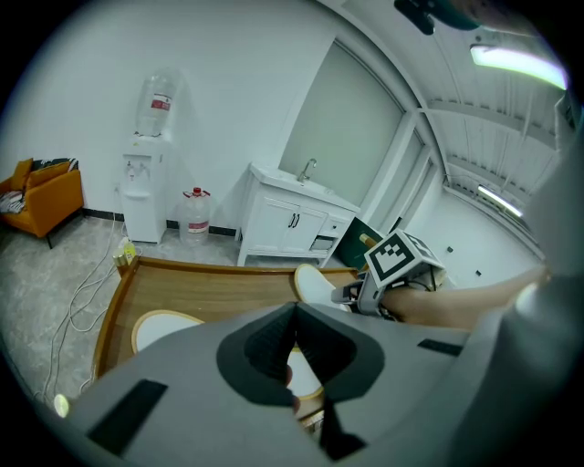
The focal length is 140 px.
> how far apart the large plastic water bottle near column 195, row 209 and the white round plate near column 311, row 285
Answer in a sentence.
My estimate is 1106mm.
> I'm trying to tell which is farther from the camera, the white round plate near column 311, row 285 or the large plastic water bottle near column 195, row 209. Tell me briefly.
The large plastic water bottle, I'd say.
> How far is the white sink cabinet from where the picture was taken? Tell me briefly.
About 1010mm from the camera.
